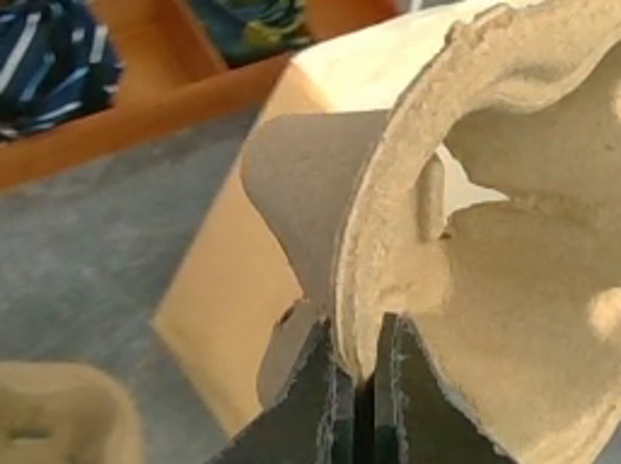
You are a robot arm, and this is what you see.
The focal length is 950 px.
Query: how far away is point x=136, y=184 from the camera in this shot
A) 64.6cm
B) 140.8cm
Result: A
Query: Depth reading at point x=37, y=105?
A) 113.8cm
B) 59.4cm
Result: B
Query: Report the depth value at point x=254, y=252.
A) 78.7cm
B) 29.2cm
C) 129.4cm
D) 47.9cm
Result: D
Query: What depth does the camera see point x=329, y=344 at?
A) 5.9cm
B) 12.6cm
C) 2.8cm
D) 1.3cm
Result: B
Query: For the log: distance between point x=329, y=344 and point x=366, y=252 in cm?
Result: 1.3cm
